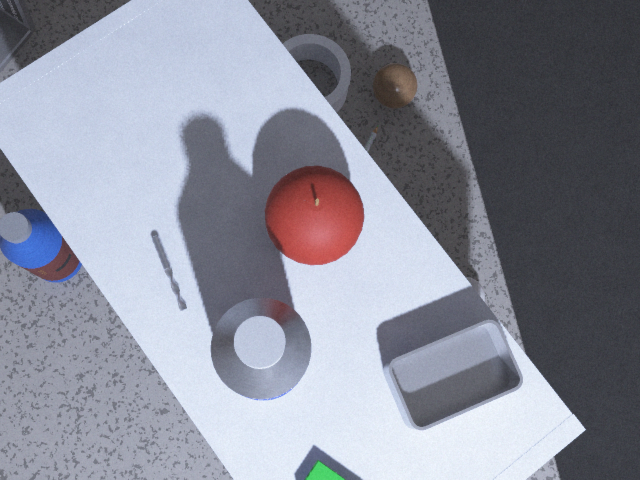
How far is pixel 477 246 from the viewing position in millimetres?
1008

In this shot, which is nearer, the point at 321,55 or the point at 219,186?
the point at 219,186

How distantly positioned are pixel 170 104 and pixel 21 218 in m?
0.260

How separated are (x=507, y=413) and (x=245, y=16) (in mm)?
387

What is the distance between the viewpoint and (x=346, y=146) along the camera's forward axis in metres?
0.653

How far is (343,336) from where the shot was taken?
2.036ft

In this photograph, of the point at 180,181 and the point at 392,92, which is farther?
the point at 392,92

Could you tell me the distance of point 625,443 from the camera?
5.976ft

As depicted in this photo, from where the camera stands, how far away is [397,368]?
615mm

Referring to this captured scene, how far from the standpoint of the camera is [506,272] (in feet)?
6.199

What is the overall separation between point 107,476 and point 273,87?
0.525 metres

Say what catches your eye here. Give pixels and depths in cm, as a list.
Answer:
- bottle (37, 245): 84.2 cm

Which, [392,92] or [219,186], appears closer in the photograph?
[219,186]

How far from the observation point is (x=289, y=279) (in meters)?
0.627

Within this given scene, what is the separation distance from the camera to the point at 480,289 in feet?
3.127

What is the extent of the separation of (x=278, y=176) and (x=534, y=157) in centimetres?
143.1

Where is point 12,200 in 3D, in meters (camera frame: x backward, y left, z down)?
(-0.989, 0.381, -0.049)

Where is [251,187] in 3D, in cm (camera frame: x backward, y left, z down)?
(-64.1, 5.5, -4.2)
